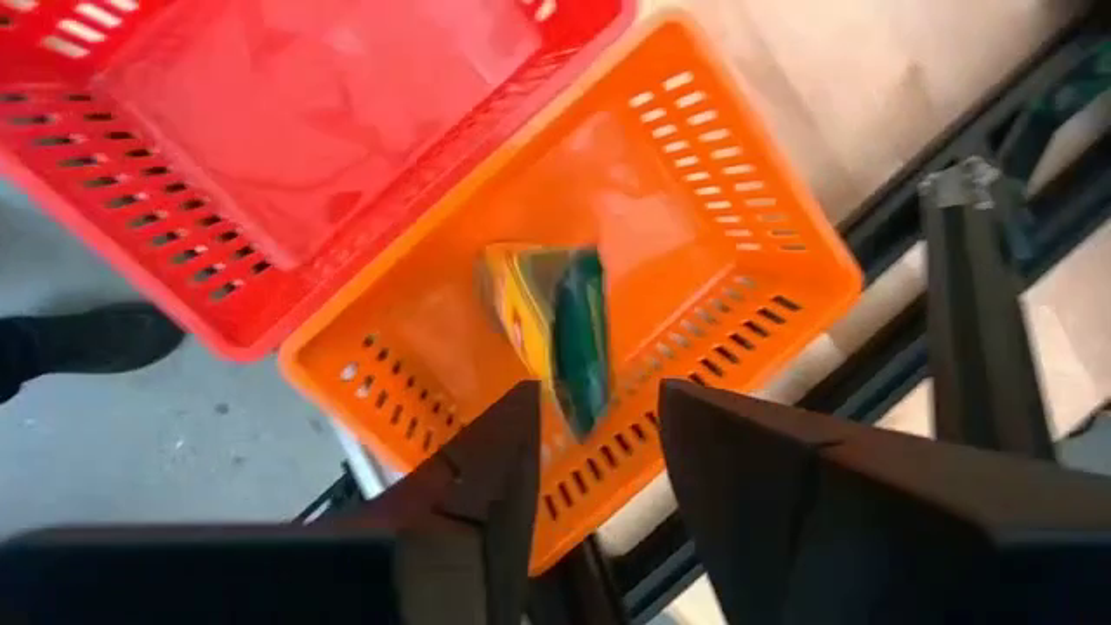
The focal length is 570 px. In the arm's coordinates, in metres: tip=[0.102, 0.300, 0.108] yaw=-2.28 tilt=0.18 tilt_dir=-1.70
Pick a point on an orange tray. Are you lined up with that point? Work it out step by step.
Orange tray: at (646, 174)
Going straight down, the gripper lands at: (535, 279)
Gap right in the picture ≈ 0.043 m
Gap up in the picture ≈ 0.040 m
Picture right, in the arm's axes = (cos(yaw), sin(yaw)) = (cos(-2.28), sin(-2.28)) = (-0.651, -0.759)
Picture up, in the arm's axes = (-sin(yaw), cos(yaw)) = (0.759, -0.651)
Move = gap right × picture right + gap up × picture up = 0.043 × (-0.651, -0.759) + 0.040 × (0.759, -0.651) = (0.002, -0.059) m
Target = tip + move = (0.102, 0.300) + (0.002, -0.059) = (0.104, 0.241) m
Length of the move = √(0.002² + (-0.059)²) = 0.059 m
Lined up (within 0.02 m)? 0.059 ≥ 0.02, so no
